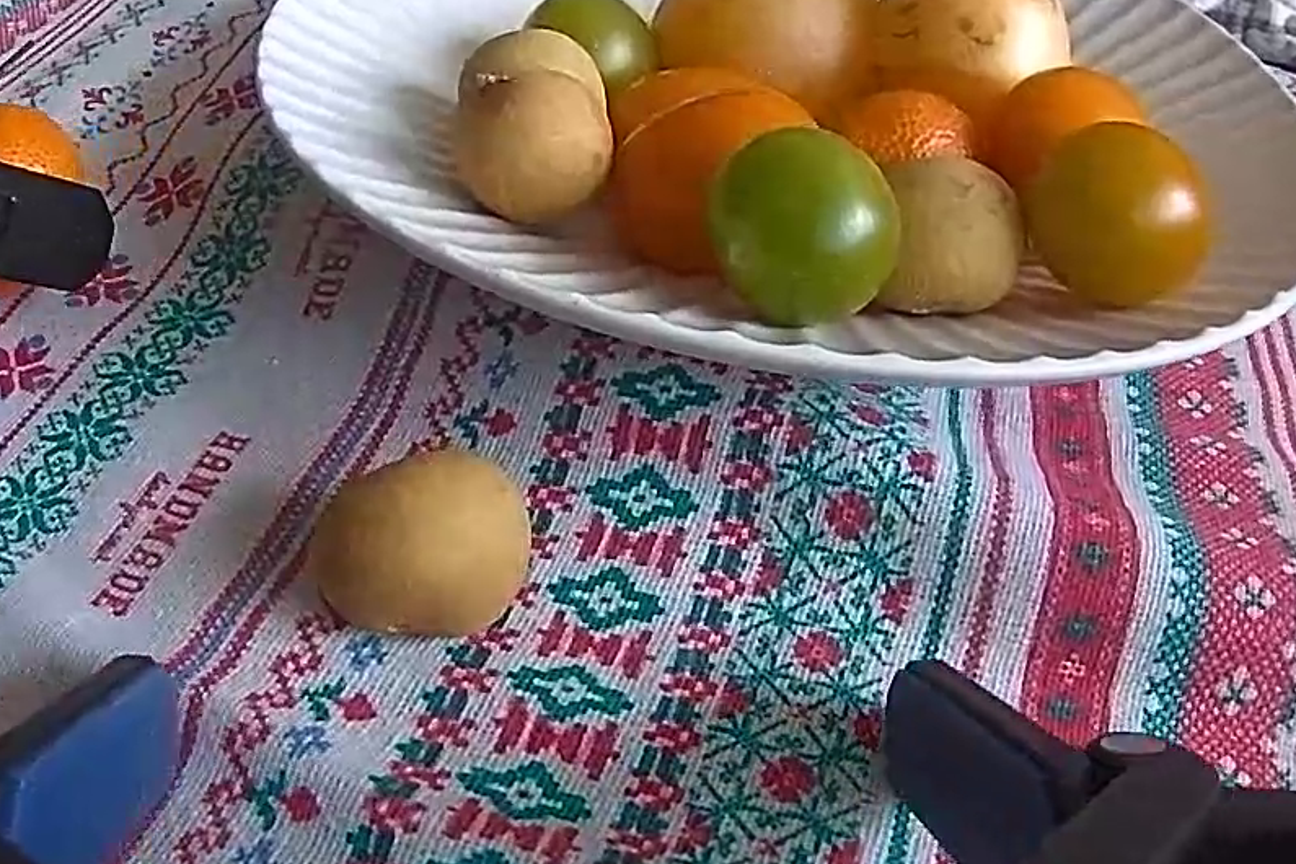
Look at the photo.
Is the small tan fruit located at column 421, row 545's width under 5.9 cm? yes
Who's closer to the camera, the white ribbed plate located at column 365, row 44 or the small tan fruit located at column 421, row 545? small tan fruit
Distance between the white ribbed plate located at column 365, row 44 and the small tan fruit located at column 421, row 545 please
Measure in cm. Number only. 12.3
